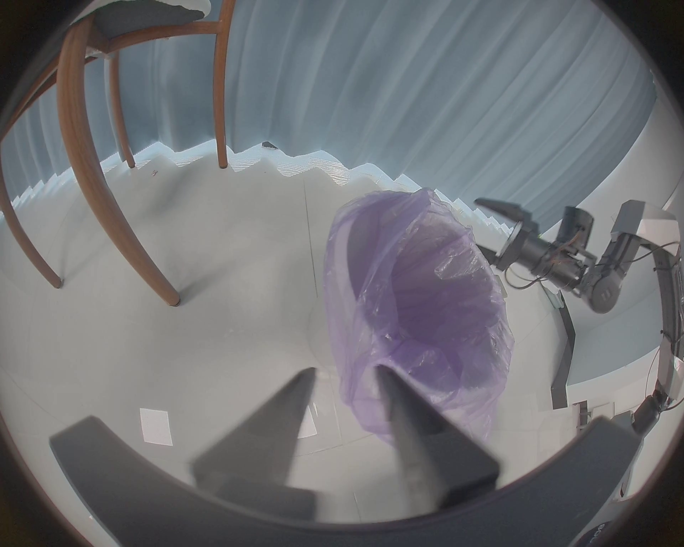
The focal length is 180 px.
Query: how about the spot at pixel <251, 188>, is it farther than 30 inches from the camera
(Y/N)
Result: N
Query: is the spot at pixel <252, 317> further away than 8 inches from cam
(Y/N)
Result: Y
Query: Let me know the depth of the spot at pixel <197, 352>. Reply in plain English.
Result: I'd say 10.1 inches.
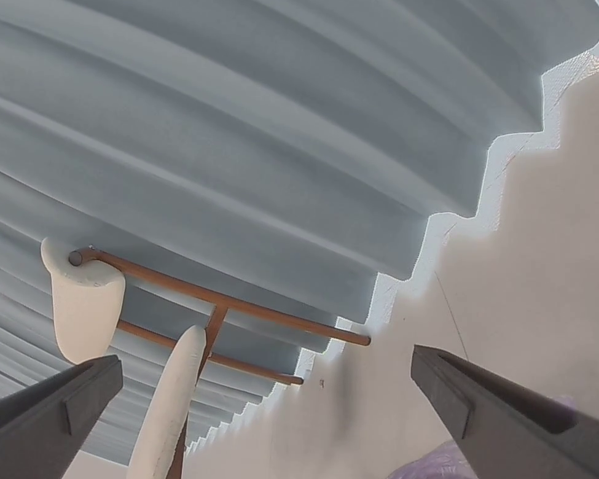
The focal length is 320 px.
Query: how about the spot at pixel <361, 14>, is it farther than 40 inches from the camera
(Y/N)
Result: N
Query: is the spot at pixel <88, 324> further away than 46 inches from cam
(Y/N)
Result: N
Query: Let me know the depth of the spot at pixel <176, 143>. Reply in plain English.
Result: I'd say 21.0 inches.
